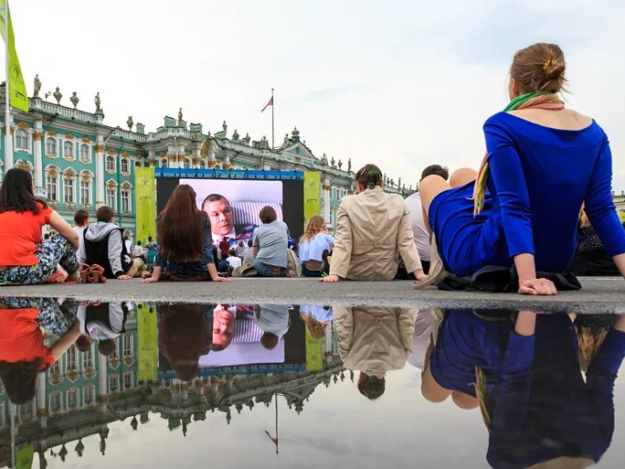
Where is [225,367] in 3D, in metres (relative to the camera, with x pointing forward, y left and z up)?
(1.33, 0.22, -0.33)

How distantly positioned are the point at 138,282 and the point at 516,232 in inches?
208

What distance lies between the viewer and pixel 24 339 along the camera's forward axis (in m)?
1.66

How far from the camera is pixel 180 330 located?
2000mm

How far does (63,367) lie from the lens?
1262mm

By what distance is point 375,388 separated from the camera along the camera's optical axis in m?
1.11

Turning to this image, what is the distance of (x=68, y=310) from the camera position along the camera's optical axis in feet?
8.90

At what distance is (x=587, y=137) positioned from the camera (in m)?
3.13

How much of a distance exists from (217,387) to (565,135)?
8.64ft

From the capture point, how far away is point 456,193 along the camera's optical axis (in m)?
3.72

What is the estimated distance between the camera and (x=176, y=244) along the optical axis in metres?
5.94

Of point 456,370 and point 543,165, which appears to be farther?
point 543,165

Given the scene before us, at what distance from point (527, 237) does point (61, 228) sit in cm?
458

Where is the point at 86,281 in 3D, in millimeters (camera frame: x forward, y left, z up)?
(6802, 2895, -597)

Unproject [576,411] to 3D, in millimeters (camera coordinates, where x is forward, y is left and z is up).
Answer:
(861, -393, -267)

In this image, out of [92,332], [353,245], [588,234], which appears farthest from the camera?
[588,234]

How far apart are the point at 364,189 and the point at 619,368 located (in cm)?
463

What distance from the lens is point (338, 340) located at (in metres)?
1.74

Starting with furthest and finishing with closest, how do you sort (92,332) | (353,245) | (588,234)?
(588,234)
(353,245)
(92,332)

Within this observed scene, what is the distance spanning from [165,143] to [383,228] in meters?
35.4

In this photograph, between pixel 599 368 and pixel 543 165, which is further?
pixel 543 165

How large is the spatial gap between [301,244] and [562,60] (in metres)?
6.42

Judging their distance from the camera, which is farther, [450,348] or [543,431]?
[450,348]
